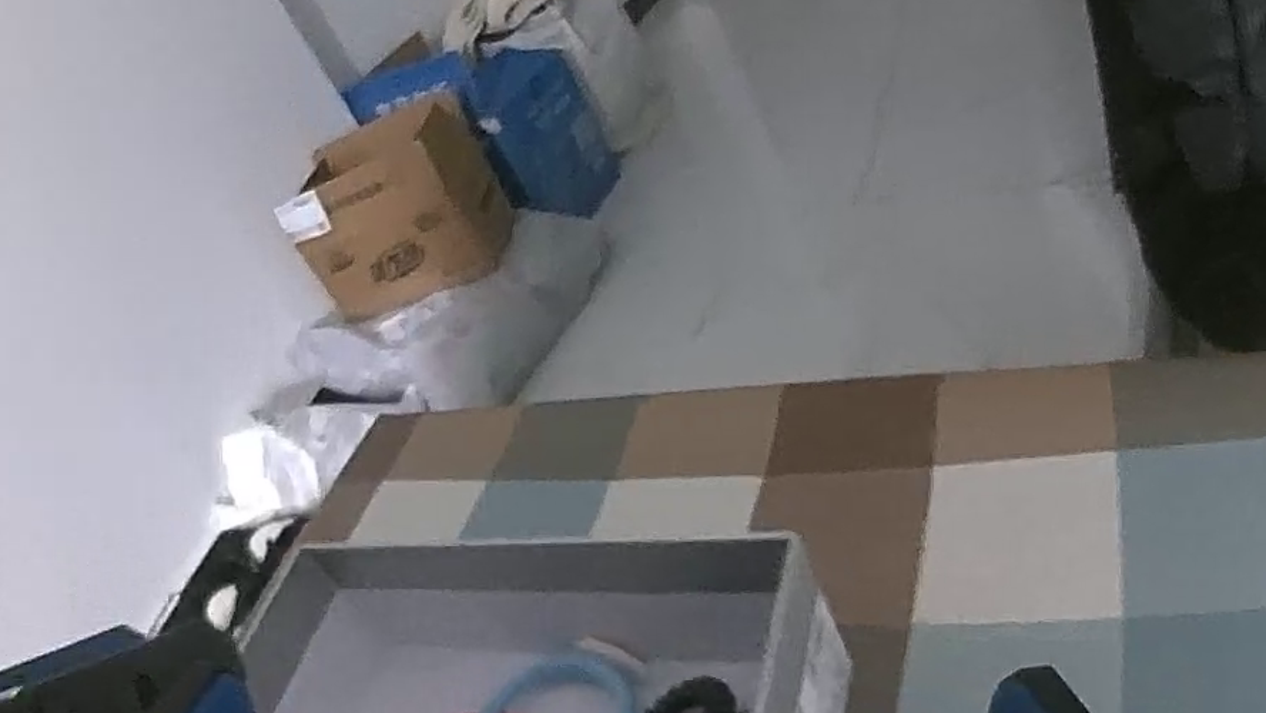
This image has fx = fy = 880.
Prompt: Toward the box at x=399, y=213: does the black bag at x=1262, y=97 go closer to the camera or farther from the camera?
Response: Farther

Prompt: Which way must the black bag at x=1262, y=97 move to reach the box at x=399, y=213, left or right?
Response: Left

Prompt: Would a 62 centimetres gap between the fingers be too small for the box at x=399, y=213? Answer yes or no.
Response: No

